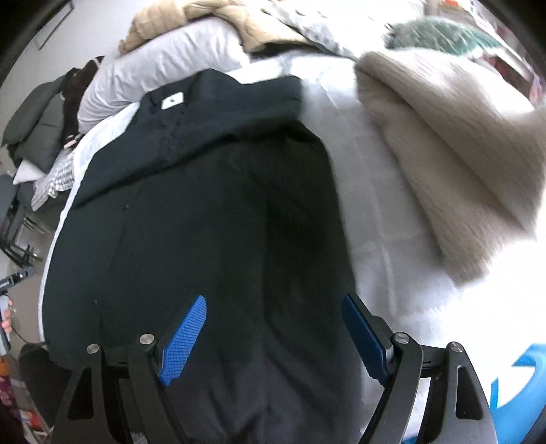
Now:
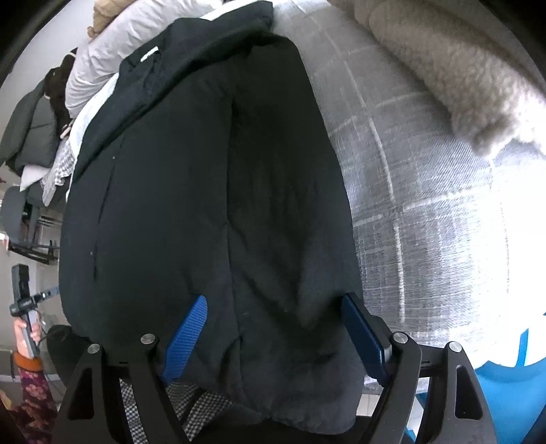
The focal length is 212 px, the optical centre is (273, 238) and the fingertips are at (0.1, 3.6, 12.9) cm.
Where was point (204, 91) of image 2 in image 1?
[234, 171]
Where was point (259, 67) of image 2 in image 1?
[291, 164]
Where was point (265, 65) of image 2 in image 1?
[297, 165]
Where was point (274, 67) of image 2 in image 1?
[306, 170]
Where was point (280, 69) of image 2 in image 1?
[312, 174]
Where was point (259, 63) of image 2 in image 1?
[291, 160]
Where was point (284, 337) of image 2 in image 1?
[305, 401]
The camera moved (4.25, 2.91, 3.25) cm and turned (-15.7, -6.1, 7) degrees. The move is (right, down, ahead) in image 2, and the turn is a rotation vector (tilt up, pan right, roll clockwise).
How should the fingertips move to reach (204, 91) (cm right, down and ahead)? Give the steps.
Same point in image 1: (234, 171)
Lens distortion: too large to triangulate
Estimated depth ~ 19.0 cm
Right of the camera ~ -7.8 cm
Down from the camera ~ -16.8 cm
From the fingertips = (right, down, depth) - fingertips = (-7.8, -16.8, 19.0) - (0.1, 3.6, 12.9) = (-7.9, -20.4, 6.1) cm
Between the fingers? no
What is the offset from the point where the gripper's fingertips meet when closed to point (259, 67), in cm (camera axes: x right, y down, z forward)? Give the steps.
Same point in image 1: (291, 164)
Lens distortion: too large to triangulate
Estimated depth ~ 15.8 cm
Right of the camera ~ -1.3 cm
Down from the camera ~ -16.9 cm
From the fingertips = (right, down, depth) - fingertips = (-1.3, -16.9, 15.8) - (0.1, 3.6, 12.9) = (-1.4, -20.5, 2.9) cm
Between the fingers? no
